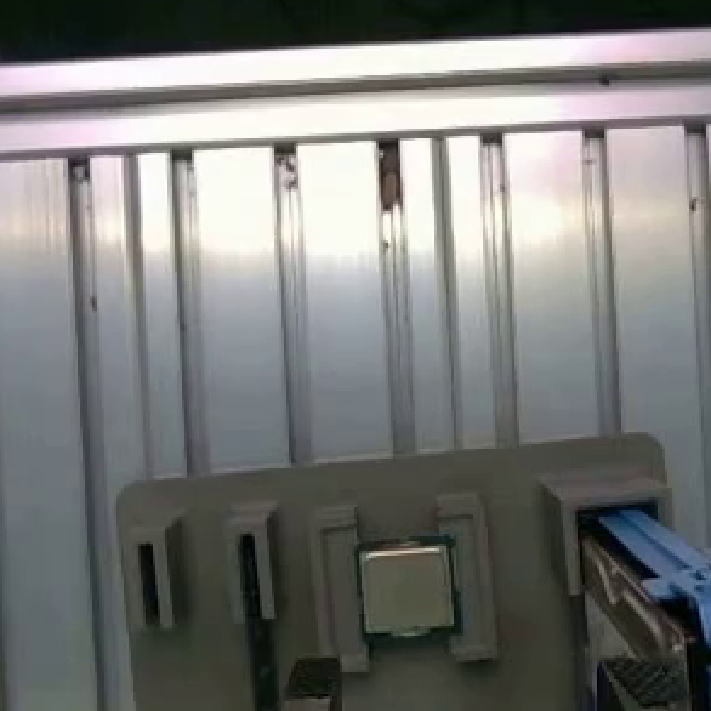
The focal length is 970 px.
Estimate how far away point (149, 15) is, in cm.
121.0
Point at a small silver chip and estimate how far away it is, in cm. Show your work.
Pixel: (406, 578)
Endpoints: (404, 542), (409, 634)
Size in the image = sqrt((409 - 404)^2 + (634 - 542)^2) = 92 px
Real size: about 3.4 cm
Distance from the camera = focal length * real size / size in the image = 970 * 3.4 / 92 = 35.8 cm
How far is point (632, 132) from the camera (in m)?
0.37
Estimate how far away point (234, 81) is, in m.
0.37
